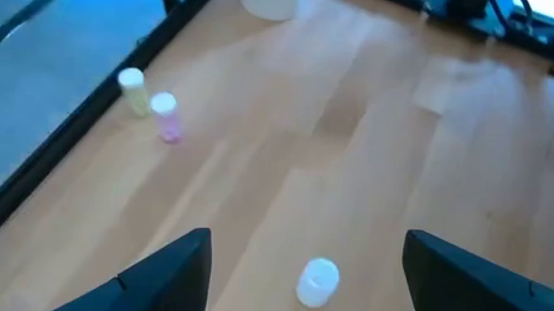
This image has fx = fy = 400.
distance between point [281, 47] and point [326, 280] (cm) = 36.6
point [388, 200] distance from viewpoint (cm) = 46.9
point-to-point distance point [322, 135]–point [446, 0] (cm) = 32.2
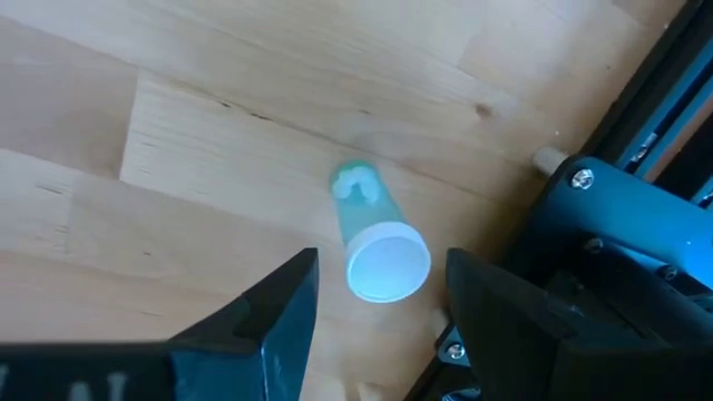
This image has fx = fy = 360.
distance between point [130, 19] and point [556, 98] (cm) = 17.0
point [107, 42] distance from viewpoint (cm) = 12.3
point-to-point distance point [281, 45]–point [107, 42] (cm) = 6.0
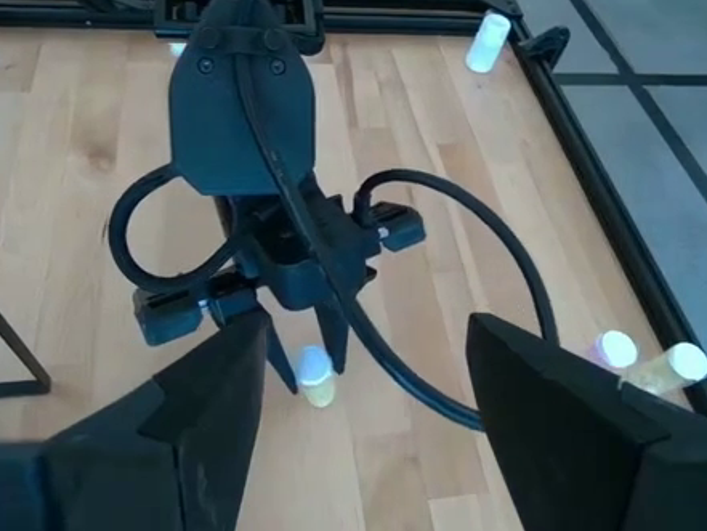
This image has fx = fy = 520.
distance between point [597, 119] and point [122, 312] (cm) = 205.6
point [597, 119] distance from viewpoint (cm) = 202.2
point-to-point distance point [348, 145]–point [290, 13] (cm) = 28.6
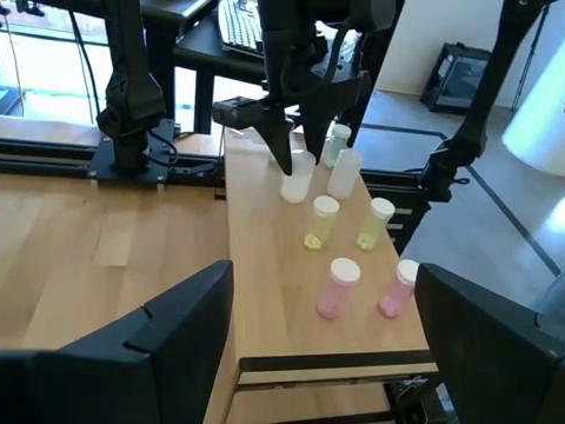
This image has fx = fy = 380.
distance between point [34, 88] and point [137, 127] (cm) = 224.2
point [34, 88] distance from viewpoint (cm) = 233.7
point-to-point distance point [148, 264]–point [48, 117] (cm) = 204.8
